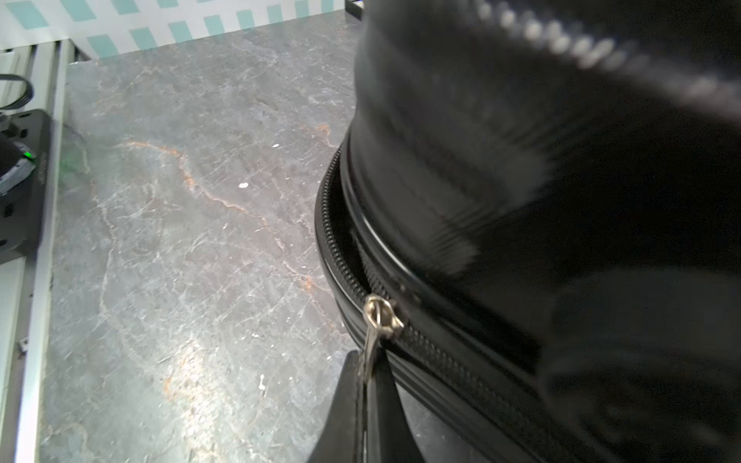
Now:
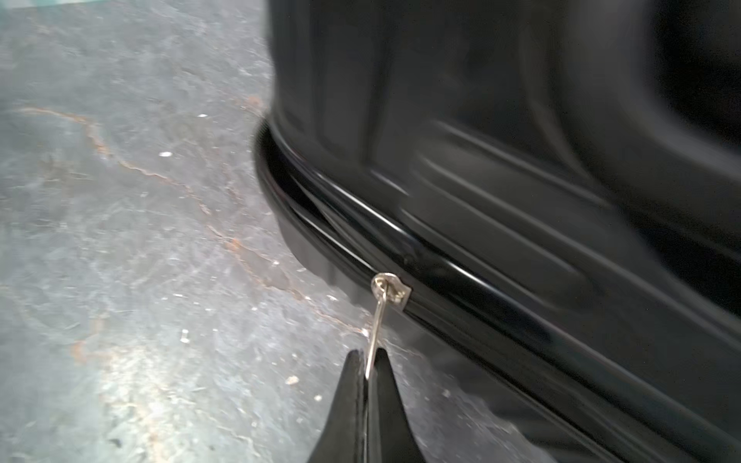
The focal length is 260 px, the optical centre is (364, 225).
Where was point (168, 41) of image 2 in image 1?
[245, 73]
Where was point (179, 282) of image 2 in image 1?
[256, 321]
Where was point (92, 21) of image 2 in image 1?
[184, 60]
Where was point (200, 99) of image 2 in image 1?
[273, 129]
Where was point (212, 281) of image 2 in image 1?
[287, 322]
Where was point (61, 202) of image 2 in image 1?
[156, 232]
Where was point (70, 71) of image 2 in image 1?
[165, 107]
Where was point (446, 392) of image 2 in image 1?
out of view
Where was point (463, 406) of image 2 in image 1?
out of view
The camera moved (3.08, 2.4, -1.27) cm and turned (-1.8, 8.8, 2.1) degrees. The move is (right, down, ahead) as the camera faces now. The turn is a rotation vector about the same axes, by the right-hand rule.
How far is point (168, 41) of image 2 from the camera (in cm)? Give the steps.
Match in image 1: (245, 73)
Lens distortion: small, but non-square pixels can throw off triangulation
Estimated depth ≈ 35.6 cm
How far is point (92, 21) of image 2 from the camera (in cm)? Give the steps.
Match in image 1: (184, 60)
Lens distortion: small, but non-square pixels can throw off triangulation
Estimated depth ≈ 35.4 cm
